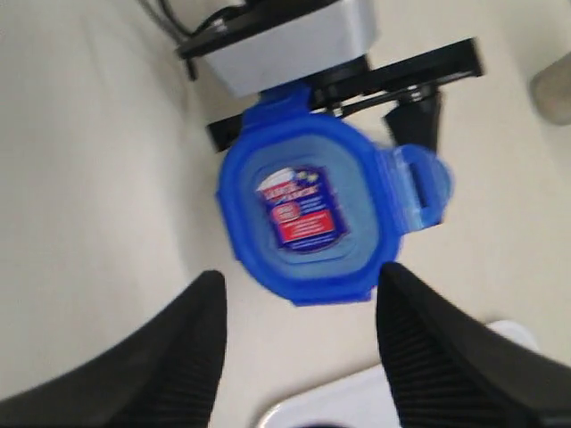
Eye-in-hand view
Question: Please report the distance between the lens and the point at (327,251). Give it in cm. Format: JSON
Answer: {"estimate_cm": 20.8}

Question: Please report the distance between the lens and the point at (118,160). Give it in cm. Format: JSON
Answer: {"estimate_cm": 33.5}

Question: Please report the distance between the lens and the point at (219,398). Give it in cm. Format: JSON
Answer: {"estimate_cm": 32.6}

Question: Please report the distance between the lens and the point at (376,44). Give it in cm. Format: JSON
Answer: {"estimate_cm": 43.2}

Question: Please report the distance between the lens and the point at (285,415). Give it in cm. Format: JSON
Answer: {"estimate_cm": 33.5}

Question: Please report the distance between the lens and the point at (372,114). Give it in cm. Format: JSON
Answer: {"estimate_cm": 41.3}

